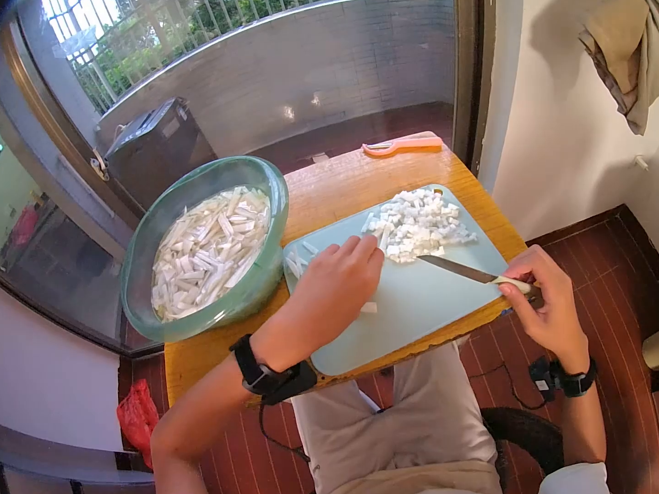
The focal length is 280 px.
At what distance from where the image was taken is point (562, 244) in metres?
1.108

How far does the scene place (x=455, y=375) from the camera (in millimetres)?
492

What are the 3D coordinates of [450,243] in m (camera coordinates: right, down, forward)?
(0.169, -0.006, 0.371)

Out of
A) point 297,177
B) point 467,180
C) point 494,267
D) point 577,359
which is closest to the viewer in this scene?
point 577,359

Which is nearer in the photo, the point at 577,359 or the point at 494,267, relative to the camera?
the point at 577,359

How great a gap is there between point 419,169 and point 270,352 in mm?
392

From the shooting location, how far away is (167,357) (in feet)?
1.275

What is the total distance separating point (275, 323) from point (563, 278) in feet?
1.005

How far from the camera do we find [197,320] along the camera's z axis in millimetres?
297

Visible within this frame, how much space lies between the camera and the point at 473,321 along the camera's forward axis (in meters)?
0.310

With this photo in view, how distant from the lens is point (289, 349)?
26.6 cm

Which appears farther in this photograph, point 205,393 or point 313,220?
point 313,220

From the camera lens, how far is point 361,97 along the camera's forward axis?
6.212 ft

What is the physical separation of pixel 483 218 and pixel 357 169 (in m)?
0.244

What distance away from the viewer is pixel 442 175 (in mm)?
455

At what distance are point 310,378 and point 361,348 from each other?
80 millimetres

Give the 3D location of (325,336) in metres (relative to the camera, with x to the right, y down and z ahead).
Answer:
(-0.005, 0.092, 0.279)

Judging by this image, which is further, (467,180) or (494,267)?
(467,180)

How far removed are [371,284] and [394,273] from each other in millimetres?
84

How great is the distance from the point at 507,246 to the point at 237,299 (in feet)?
1.221

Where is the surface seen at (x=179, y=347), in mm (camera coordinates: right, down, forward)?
(-248, 157, 393)

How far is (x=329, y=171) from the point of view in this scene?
523 mm

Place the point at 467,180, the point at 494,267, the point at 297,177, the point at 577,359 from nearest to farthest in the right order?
the point at 577,359 < the point at 494,267 < the point at 467,180 < the point at 297,177
